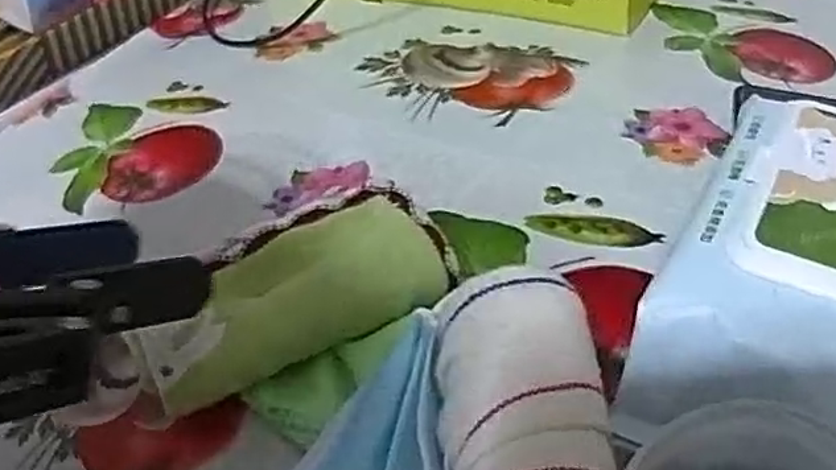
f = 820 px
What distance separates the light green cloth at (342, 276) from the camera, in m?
0.277 meters
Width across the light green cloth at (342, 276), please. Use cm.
4.3 centimeters
